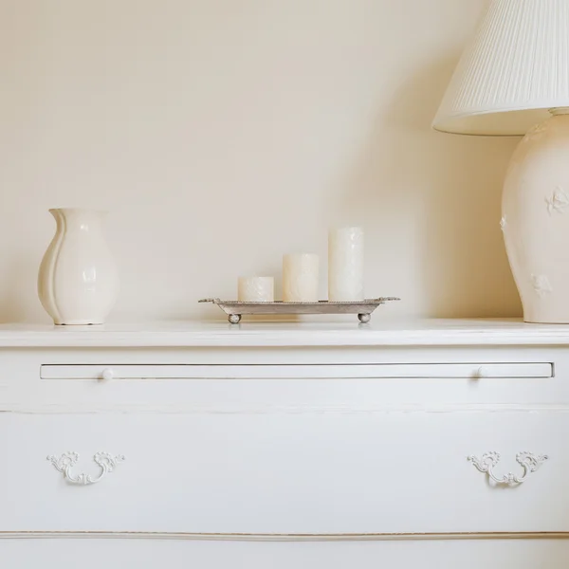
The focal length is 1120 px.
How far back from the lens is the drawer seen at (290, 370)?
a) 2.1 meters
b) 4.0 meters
a
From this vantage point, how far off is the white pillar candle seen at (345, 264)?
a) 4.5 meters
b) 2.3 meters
b
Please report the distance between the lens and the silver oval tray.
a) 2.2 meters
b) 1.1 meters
a
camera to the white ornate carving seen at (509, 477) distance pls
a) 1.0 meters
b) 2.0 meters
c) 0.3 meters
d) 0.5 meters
b
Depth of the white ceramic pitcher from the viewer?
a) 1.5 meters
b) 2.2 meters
b
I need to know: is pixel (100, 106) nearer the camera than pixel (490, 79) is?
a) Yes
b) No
b
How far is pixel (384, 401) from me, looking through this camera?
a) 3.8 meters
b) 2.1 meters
b
